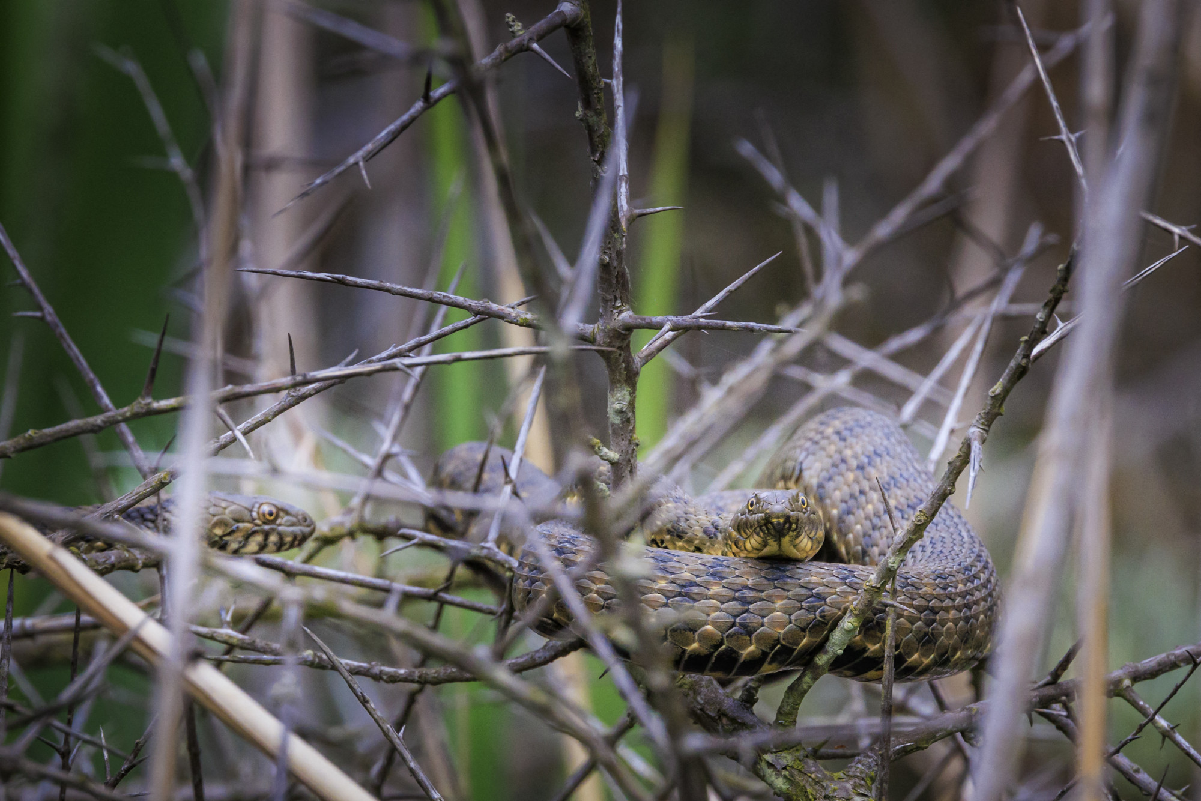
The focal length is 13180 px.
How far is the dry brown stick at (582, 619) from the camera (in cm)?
265.6
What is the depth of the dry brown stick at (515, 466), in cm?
307.7
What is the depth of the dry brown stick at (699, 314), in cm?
304.9
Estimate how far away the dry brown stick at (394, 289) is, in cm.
303.8
